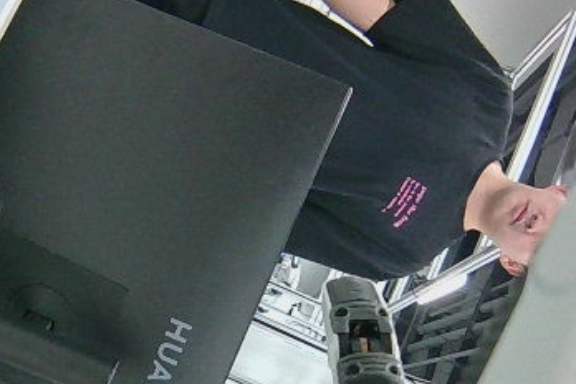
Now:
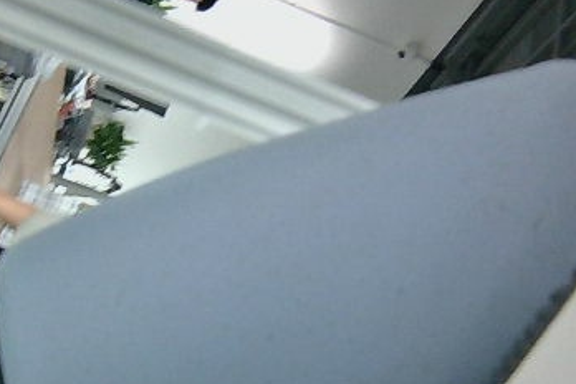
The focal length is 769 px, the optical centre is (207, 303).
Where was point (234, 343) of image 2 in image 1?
out of view
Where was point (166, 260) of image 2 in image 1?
out of view
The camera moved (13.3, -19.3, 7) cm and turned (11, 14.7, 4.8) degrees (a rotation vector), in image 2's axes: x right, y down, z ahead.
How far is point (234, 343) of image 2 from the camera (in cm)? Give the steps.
In image 1: out of view, so can't triangulate
Estimated depth ≈ 11.3 cm
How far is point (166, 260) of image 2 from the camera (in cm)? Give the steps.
In image 1: out of view, so can't triangulate
Estimated depth ≈ 11.6 cm
